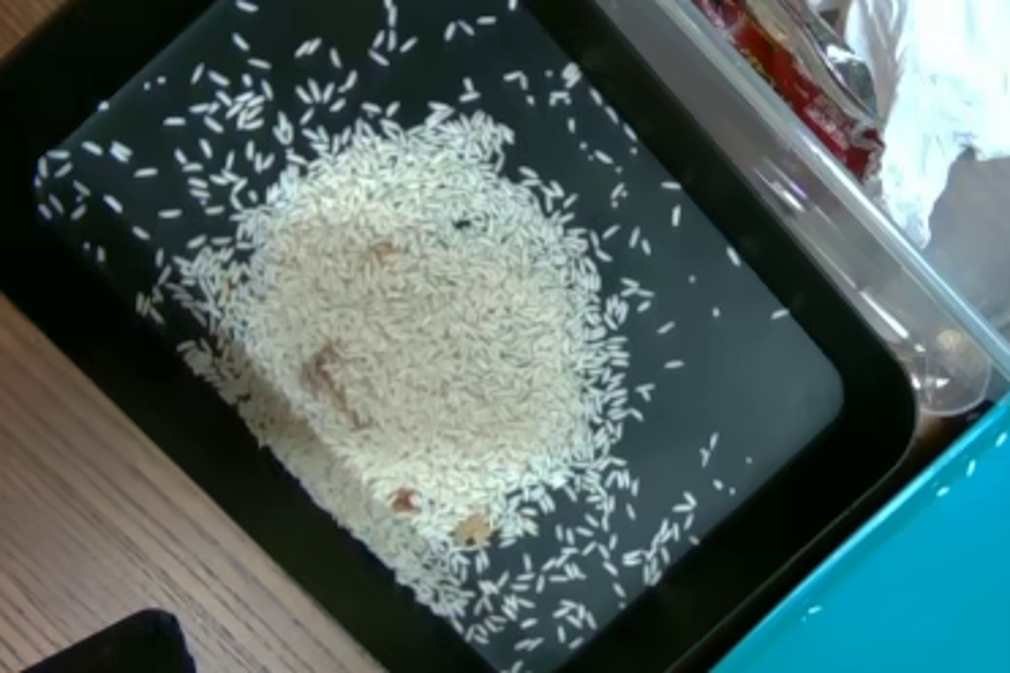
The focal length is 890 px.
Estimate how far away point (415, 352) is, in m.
0.308
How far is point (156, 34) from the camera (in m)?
0.285
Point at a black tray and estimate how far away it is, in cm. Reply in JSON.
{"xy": [85, 55], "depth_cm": 27.4}
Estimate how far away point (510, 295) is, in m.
0.310
